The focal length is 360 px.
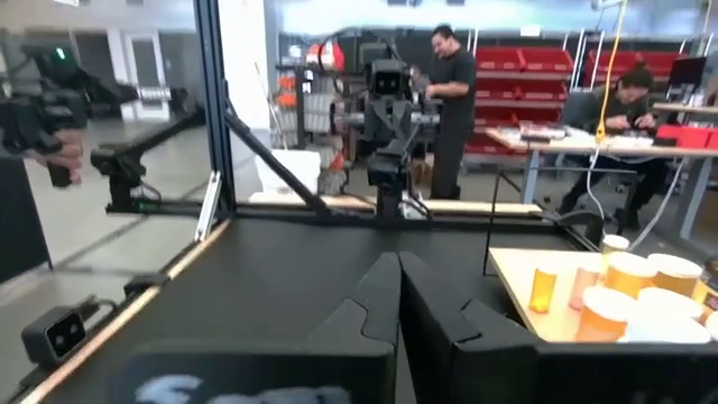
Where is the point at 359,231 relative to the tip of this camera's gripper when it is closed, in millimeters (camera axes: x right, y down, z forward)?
(-13, 38, 642)

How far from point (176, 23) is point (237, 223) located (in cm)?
415.6

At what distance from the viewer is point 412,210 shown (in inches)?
31.55

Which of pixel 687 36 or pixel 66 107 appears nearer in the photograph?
pixel 66 107

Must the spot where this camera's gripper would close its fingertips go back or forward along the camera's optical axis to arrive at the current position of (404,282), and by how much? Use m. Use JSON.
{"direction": "back", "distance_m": 0.023}

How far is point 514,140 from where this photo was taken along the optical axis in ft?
7.788

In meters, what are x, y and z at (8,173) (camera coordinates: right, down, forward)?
(-1.905, -0.166, 1.944)

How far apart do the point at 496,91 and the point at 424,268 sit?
4035 millimetres

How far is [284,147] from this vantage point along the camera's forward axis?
9.392 feet

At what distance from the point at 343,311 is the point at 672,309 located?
39.1 cm

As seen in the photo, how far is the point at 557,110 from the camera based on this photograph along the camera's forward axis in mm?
3734

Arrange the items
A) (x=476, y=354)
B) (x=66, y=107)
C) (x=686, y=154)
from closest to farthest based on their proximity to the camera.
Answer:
(x=476, y=354)
(x=66, y=107)
(x=686, y=154)

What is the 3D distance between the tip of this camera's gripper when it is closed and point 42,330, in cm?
44.4

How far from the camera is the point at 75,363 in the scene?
0.394 metres

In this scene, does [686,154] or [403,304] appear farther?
[686,154]

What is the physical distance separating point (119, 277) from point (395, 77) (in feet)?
7.432

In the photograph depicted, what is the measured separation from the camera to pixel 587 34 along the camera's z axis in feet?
12.824

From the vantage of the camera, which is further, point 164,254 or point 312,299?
point 164,254

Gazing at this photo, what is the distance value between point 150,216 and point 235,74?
368.2 cm

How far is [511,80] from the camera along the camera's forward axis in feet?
12.028

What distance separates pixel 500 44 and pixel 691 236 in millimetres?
2530

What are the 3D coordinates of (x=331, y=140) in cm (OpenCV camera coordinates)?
(-25.3, -54.9, 315.6)

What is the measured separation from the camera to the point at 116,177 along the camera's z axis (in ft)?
2.585

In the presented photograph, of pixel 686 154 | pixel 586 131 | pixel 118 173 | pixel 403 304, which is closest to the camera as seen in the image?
pixel 403 304

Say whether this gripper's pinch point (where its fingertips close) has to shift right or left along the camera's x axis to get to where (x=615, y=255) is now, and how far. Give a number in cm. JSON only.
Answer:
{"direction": "right", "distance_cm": 28.9}

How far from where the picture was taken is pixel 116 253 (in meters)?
2.440

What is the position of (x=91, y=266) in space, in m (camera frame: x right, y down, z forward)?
(-1.697, 0.393, 2.264)
